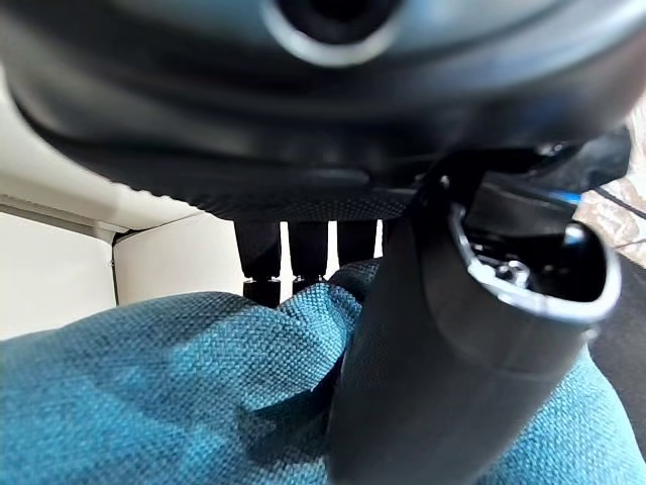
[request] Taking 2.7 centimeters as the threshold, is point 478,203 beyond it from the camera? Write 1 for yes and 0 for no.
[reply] 1
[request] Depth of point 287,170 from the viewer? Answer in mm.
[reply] Depth: 65 millimeters.
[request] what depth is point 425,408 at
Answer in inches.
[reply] 3 inches or so.
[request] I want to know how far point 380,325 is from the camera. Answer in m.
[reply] Point 380,325 sits about 0.08 meters away.
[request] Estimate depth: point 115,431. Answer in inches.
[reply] The camera is 3 inches from point 115,431.
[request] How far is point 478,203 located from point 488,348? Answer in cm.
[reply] Best guess: 3 centimeters.
